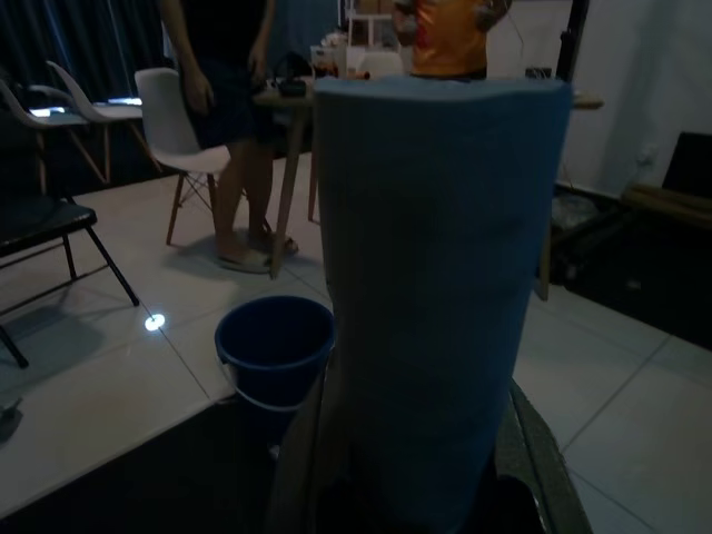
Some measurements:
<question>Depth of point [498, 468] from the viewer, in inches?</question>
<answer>2.7 in, roughly.</answer>
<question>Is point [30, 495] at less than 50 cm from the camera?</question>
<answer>No.</answer>
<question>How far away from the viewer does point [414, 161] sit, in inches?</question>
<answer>2.2 in or so.</answer>
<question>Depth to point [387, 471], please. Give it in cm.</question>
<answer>I'd estimate 6.6 cm.</answer>
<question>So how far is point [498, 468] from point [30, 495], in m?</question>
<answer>Close to 1.277 m.</answer>
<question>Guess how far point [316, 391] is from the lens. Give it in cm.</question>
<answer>Close to 8.0 cm.</answer>
